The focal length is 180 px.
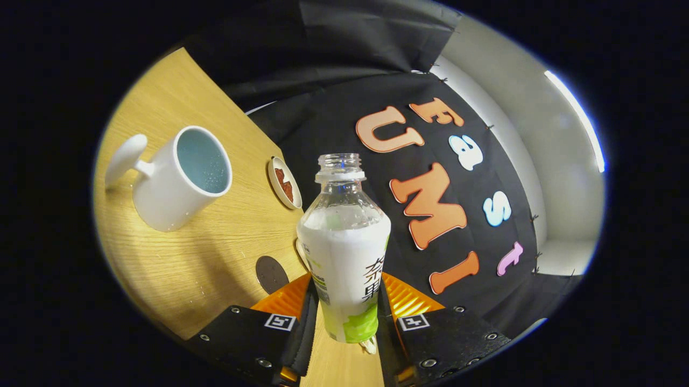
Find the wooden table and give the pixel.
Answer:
(177, 269)

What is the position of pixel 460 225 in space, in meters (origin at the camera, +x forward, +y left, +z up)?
(0.660, -0.491, -0.126)

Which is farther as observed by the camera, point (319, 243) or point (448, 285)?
point (448, 285)

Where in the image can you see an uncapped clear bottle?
(344, 252)

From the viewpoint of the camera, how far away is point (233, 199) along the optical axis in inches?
9.80

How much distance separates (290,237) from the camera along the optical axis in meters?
0.385

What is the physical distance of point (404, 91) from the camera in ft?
2.857

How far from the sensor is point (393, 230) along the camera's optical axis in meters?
0.658

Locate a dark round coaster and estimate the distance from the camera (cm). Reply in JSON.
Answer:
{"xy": [271, 274], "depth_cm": 23.4}

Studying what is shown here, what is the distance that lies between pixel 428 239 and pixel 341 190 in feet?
2.180

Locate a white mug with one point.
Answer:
[177, 177]

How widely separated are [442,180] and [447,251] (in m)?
0.360

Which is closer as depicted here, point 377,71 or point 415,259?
point 415,259

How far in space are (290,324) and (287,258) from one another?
0.911ft

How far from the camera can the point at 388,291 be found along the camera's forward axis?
104mm

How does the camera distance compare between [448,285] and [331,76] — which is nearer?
[448,285]

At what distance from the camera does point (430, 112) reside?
0.830 m

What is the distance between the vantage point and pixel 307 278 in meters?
0.125

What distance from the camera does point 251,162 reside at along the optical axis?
37.9 centimetres

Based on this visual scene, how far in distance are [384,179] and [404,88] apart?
2.543 ft

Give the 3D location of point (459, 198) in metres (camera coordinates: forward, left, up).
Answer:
(0.692, -0.505, 0.013)

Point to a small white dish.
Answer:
(284, 183)
